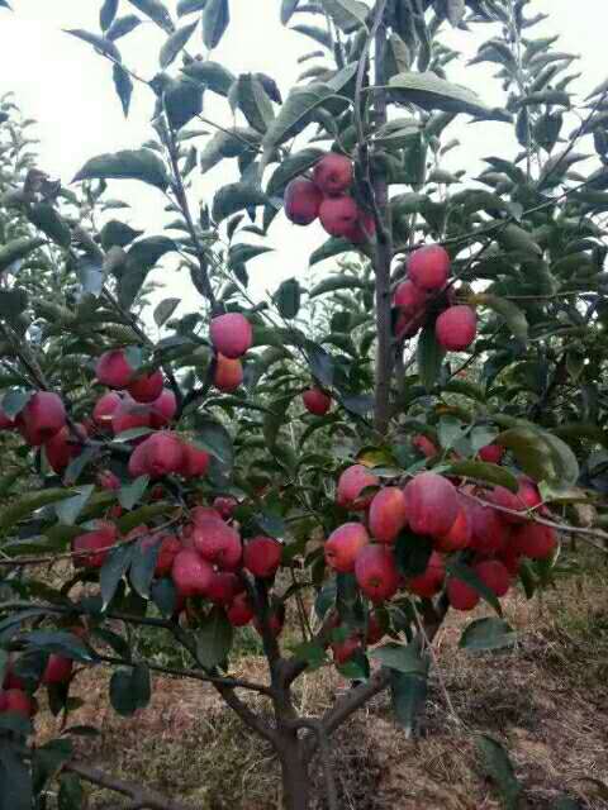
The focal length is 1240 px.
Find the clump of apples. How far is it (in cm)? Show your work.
Location: (435, 294)
Endpoints: (412, 252), (455, 351)
Apparent size = √((455 - 412)² + (351 - 252)²) = 108 px
Actual size ≈ 12.5 cm
Depth = focal length · actual size / apparent size = 1240 · 12.5 / 108 = 143.5 cm
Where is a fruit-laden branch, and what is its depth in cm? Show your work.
Location: (373, 682)
Endpoints: (304, 754), (449, 604)
Apparent size = √((449 - 304)² + (754 - 604)²) = 209 px
Actual size ≈ 27.7 cm
Depth = focal length · actual size / apparent size = 1240 · 27.7 / 209 = 164.3 cm
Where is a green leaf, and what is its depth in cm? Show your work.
Location: (441, 95)
Endpoints: (389, 80), (508, 117)
Apparent size = √((508 - 389)² + (117 - 80)²) = 125 px
Actual size ≈ 12.8 cm
Depth = focal length · actual size / apparent size = 1240 · 12.8 / 125 = 127.0 cm
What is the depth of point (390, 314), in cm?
152.5
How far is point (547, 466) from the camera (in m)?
1.250
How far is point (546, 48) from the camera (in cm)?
194.3
